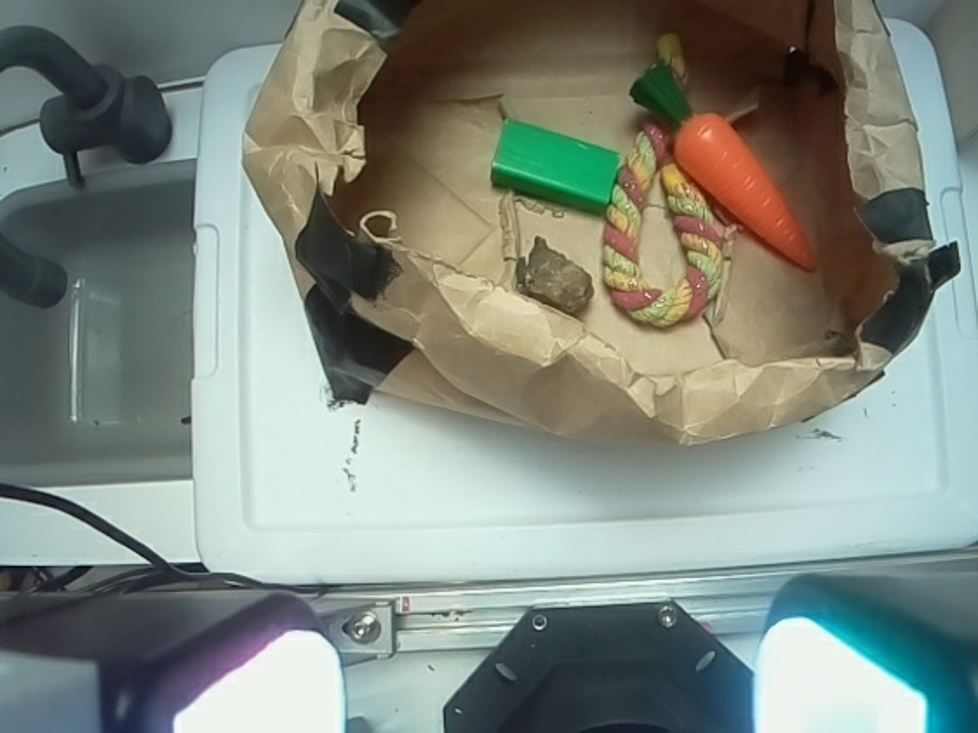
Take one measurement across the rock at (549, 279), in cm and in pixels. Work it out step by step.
Physical size ≈ 4.1 cm
Opposite edges: (521, 258), (586, 307)
Size in pixels = sqrt((586 - 521)^2 + (307 - 258)^2) = 81 px
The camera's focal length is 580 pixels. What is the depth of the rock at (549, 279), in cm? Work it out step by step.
Distance from the camera = focal length * physical size / size in pixels = 580 * 4.1 / 81 = 29.4 cm
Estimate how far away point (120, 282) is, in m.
0.300
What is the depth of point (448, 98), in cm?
29.8
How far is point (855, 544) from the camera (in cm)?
27.7
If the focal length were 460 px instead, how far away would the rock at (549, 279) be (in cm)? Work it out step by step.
Distance from the camera = focal length * physical size / size in pixels = 460 * 4.1 / 81 = 23.3 cm
